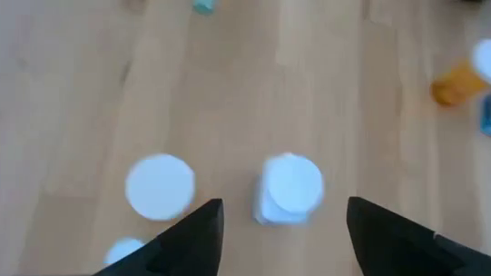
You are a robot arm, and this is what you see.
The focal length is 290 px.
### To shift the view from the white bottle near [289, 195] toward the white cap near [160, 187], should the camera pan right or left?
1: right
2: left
2

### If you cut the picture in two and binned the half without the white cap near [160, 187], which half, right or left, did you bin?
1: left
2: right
2

